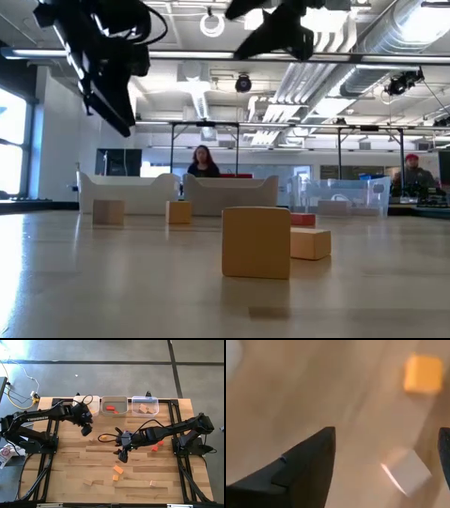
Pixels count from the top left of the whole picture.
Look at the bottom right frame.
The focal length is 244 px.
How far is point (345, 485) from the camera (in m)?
0.227
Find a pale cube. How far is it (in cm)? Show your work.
Position in the image: (406, 472)
Edges: (392, 482), (421, 461)
Apparent size = sqrt((421 - 392)**2 + (482 - 461)**2) = 36 px
Real size ~ 3.1 cm
Distance from the camera = focal length * real size / apparent size = 244 * 3.1 / 36 = 21.0 cm
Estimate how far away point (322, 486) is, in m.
0.086
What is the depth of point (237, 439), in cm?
21.9
